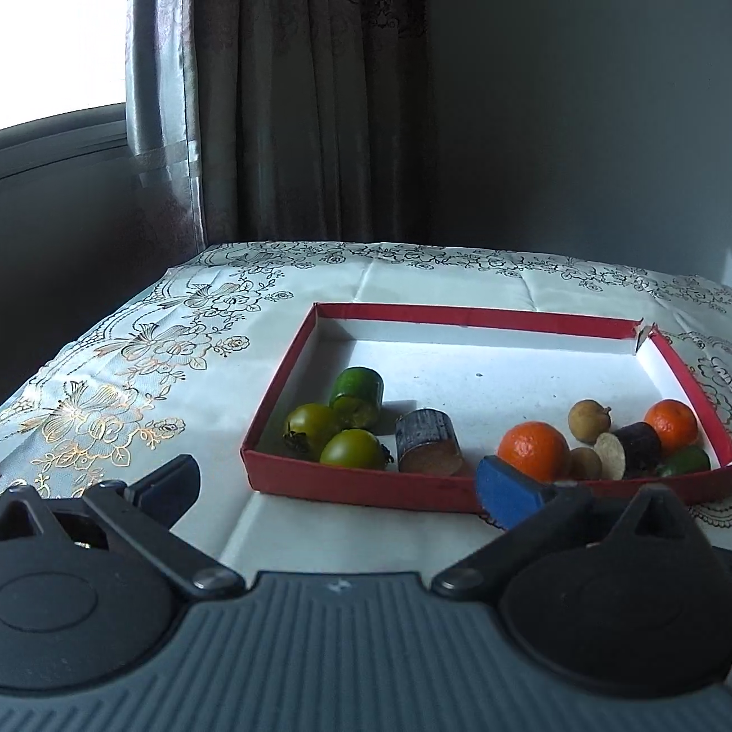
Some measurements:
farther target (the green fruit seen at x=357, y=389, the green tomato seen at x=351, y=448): The green fruit.
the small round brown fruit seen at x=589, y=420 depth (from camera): 233 mm.
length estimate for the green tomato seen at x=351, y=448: 33 mm.
